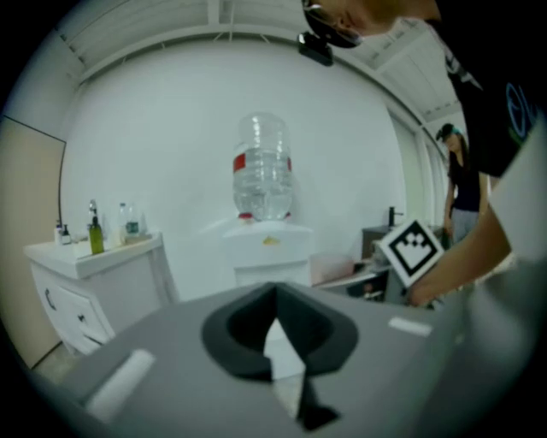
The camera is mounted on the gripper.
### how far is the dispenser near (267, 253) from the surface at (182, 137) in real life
82.8 cm

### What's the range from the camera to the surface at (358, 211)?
91.0 cm

